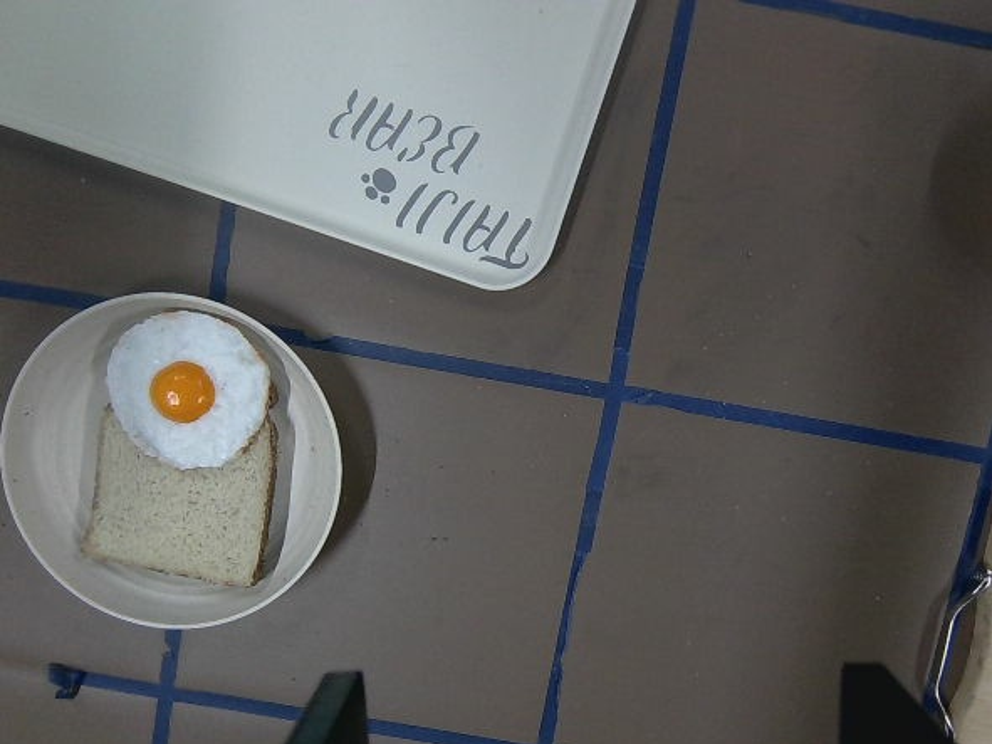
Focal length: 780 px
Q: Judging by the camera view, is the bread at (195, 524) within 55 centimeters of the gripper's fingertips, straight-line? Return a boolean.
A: True
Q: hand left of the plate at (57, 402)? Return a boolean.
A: False
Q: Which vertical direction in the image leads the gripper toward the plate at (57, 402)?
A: Up.
